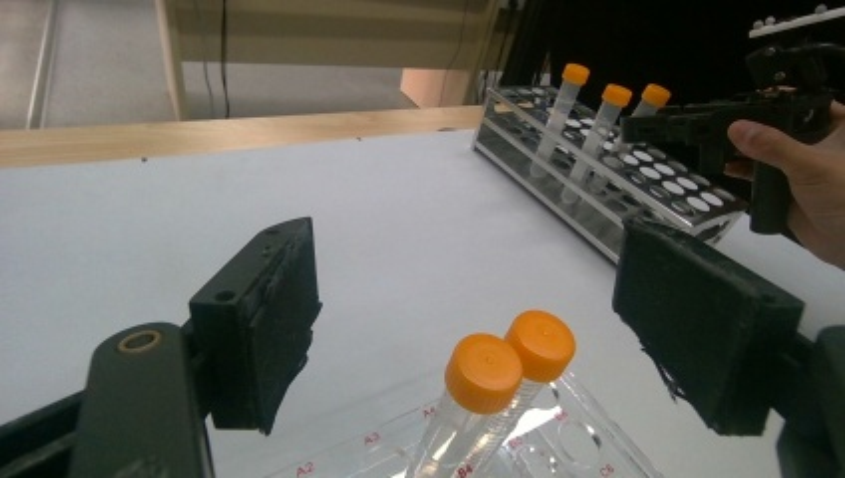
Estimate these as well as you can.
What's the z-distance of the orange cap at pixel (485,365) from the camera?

Around 12 centimetres.

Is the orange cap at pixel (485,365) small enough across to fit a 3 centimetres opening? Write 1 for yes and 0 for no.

1

